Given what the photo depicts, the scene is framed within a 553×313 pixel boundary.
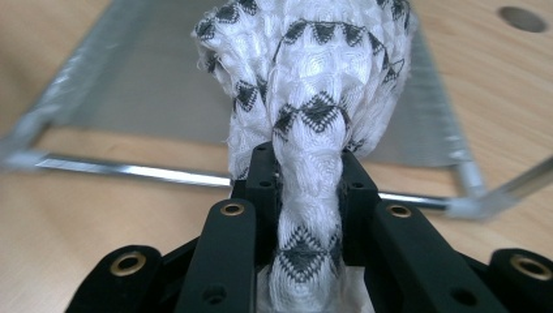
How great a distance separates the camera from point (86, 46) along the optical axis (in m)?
0.21

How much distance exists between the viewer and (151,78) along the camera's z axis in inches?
7.83

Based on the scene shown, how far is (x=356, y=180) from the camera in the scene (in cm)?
8.1

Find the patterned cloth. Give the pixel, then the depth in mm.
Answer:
[313,84], 82 mm

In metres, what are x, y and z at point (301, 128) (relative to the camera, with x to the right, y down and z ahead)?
(0.007, -0.008, 0.081)

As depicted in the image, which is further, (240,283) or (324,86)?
(324,86)

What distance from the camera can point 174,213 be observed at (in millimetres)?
147

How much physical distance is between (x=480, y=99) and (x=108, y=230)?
10.47 inches

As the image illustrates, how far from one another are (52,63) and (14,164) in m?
0.09

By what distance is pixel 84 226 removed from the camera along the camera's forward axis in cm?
13.9

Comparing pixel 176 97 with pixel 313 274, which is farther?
pixel 176 97

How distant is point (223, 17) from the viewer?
9.3cm

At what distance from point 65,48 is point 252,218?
22.7 cm

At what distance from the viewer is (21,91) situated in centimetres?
18.2

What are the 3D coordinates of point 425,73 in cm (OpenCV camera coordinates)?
(12.2, -6.7, 22.9)

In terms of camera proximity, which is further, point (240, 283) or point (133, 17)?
point (133, 17)

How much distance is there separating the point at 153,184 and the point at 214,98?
7.2 cm

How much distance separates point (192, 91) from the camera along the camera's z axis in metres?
0.20
